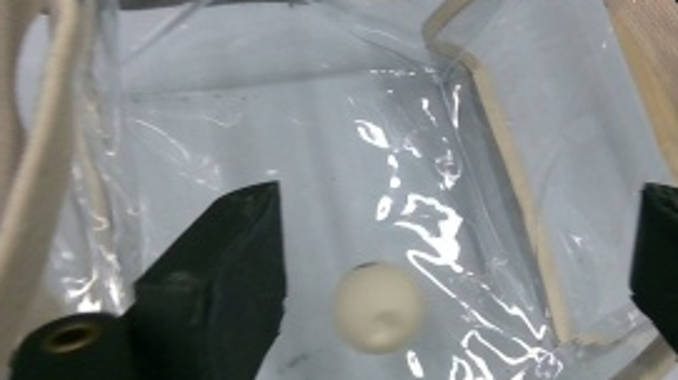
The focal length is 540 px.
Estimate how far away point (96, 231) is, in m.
0.282
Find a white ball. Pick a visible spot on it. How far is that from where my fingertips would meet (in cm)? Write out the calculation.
Where the fingertips would meet: pixel (456, 228), depth: about 11.2 cm
White ball: pixel (379, 308), depth: about 30.6 cm
Ahead = object depth - fingertip depth = 30.6 - 11.2 = 19.4 cm
Right of the fingertips: about -2.8 cm
Down from the fingertips: about 5.9 cm
Straight-line distance = sqrt(ahead^2 + right^2 + down^2) = sqrt(19.4^2 + (-2.8)^2 + 5.9^2) = 20.5 cm
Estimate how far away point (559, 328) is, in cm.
32.6
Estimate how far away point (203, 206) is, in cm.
30.4
